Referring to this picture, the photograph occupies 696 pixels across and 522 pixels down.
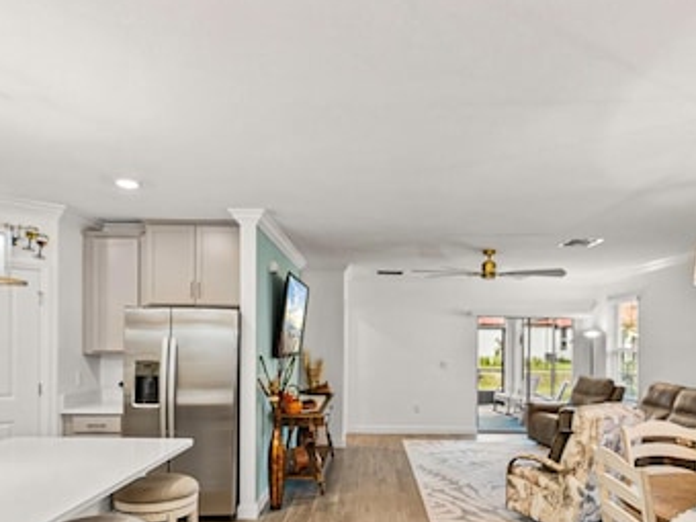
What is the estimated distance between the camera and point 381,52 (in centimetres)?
205

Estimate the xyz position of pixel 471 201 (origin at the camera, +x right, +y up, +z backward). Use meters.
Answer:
(0.90, 0.39, -4.03)

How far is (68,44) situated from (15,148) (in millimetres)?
1333

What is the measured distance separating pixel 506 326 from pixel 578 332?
1.20 meters

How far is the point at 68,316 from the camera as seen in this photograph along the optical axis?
182 inches

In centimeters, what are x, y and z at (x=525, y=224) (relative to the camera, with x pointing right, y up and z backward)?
(152, 28, -473)

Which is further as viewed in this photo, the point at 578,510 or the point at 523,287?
the point at 523,287

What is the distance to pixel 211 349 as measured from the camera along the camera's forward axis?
4.34 metres

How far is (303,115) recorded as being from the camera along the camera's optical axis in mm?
2604

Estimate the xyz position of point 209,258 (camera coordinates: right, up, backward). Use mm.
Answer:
(-1149, -27, -4761)

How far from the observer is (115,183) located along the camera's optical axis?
3.77m

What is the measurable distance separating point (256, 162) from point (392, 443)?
5551mm

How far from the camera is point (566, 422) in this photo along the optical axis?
422 cm

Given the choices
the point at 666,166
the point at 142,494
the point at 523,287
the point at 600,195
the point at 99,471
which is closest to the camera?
the point at 99,471

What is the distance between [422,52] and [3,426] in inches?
154

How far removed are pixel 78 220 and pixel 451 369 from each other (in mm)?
5726

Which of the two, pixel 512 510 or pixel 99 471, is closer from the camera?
pixel 99 471

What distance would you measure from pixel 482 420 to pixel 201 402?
21.4 feet

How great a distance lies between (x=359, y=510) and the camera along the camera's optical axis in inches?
178

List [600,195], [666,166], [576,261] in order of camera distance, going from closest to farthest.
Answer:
[666,166] → [600,195] → [576,261]

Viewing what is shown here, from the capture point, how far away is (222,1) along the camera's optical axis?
1801mm

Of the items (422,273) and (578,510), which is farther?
(422,273)

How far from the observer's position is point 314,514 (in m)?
4.41
